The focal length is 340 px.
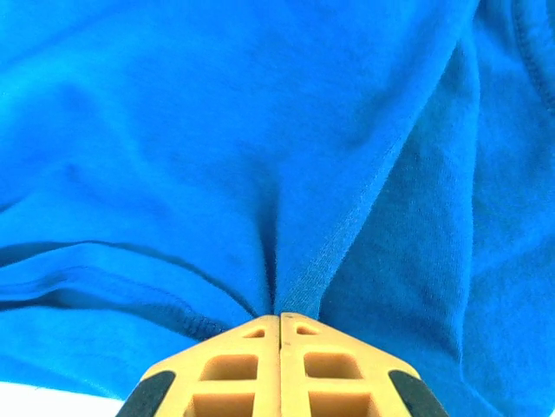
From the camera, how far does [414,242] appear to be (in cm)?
10.7

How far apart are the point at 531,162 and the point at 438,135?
3.0 centimetres

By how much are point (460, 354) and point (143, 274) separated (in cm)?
10.8

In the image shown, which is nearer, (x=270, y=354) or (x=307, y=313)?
(x=270, y=354)

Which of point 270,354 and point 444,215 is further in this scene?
point 444,215

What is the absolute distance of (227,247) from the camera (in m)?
0.112

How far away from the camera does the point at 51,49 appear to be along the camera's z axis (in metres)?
0.102

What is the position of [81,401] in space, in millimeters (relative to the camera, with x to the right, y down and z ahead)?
(-89, 87, 152)

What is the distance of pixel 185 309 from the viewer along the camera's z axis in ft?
0.382

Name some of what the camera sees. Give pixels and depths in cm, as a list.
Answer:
- t-shirt (260,130): 10.7 cm

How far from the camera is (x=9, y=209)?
114mm

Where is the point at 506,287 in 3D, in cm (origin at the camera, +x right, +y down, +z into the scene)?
(7.3, 2.6, 10.8)

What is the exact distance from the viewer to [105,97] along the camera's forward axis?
104mm

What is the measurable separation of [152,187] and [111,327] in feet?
0.175

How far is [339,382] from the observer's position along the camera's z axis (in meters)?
0.060

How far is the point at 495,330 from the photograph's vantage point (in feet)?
0.360

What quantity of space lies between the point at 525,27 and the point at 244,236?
0.103m
